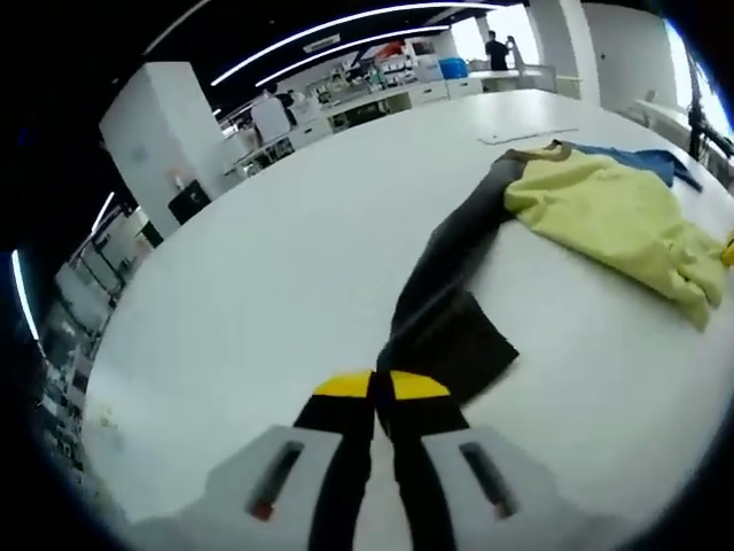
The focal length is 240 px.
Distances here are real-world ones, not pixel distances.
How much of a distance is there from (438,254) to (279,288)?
0.187 m

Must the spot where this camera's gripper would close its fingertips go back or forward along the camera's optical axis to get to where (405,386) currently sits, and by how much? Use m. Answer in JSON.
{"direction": "back", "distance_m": 0.030}

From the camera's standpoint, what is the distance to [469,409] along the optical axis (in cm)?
12.4

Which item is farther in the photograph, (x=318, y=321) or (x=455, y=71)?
(x=455, y=71)

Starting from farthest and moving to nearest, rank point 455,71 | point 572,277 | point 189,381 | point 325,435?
point 455,71
point 189,381
point 572,277
point 325,435

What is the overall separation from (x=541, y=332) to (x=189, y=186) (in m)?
2.555

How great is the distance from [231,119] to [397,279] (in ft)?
22.167

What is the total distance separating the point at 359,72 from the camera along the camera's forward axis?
4509mm

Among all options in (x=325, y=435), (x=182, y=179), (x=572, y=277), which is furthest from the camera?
(x=182, y=179)

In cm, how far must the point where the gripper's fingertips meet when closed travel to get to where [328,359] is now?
7.3

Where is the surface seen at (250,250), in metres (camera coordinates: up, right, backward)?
(0.032, -0.214, -0.367)

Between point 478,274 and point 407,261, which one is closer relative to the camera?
point 478,274

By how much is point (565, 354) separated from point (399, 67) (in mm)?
6598

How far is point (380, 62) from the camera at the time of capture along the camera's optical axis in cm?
429.9

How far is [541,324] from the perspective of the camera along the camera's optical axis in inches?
5.60

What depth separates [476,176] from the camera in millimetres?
303

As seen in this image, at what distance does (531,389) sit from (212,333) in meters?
0.341

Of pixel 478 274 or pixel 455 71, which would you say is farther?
pixel 455 71

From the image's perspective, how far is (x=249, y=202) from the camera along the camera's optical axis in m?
0.585

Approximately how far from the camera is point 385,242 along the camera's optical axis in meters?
0.261

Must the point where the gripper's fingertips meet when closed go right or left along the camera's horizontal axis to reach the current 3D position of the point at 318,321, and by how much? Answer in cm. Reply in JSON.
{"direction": "left", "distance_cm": 5.2}

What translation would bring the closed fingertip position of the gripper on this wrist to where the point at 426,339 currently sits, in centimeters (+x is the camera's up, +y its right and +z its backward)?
(0.9, 3.1, -1.5)

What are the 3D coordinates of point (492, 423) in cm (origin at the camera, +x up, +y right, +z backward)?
(-9.2, 6.9, -11.2)

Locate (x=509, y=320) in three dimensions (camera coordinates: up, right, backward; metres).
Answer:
(-0.037, 0.096, -0.155)

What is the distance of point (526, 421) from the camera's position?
0.103m

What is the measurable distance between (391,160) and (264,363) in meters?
0.404

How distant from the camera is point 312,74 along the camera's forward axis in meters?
4.824
